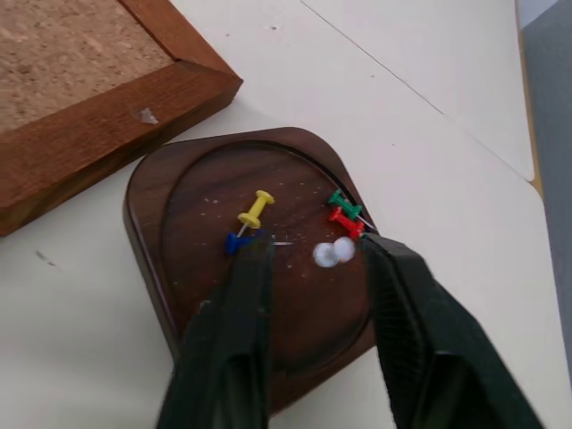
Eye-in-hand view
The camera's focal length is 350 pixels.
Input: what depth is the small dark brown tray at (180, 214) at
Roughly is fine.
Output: 11 cm
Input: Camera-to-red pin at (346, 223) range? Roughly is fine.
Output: 14 cm
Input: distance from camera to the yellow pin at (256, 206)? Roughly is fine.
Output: 12 cm
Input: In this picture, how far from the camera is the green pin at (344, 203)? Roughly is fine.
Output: 15 cm
